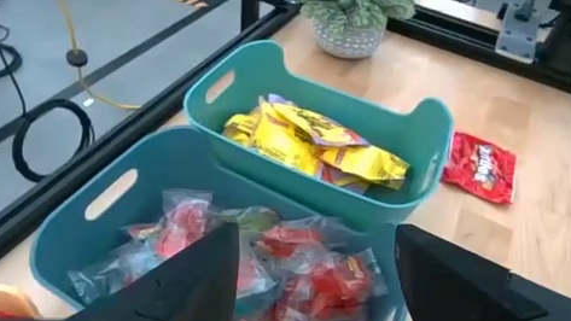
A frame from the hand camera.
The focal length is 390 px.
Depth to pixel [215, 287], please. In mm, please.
It's about 81 mm away.
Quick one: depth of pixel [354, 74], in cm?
The depth is 50.2 cm.
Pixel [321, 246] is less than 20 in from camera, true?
Yes
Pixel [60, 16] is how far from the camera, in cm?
Around 210.1 cm.
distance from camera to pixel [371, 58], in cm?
The depth is 53.2 cm.
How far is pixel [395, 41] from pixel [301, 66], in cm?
roughly 16.2 cm
